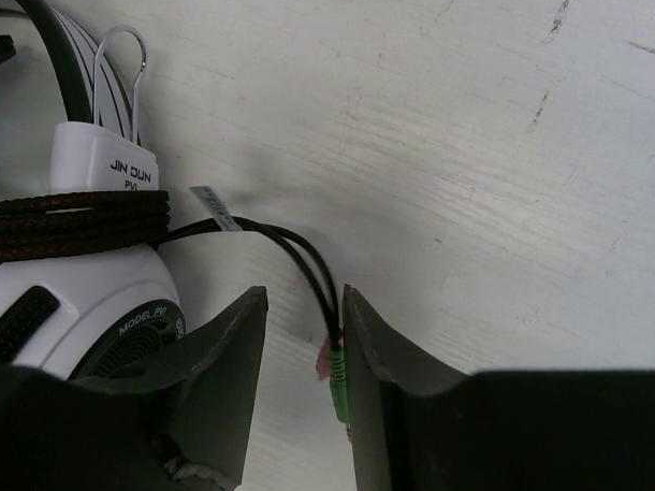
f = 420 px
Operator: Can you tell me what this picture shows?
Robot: A dark two-fingered gripper is positioned around a green plug on a thin black cable, next to a white device marked JIN DUN with a braided cord wrapped around it.
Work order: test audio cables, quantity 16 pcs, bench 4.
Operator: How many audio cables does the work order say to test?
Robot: 16 pcs
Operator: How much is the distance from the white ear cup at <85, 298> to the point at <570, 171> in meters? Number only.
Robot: 0.173
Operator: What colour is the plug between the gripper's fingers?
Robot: The plug is green.
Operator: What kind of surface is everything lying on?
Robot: A scuffed, whitish flat surface
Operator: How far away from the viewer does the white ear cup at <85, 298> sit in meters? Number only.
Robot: 0.121
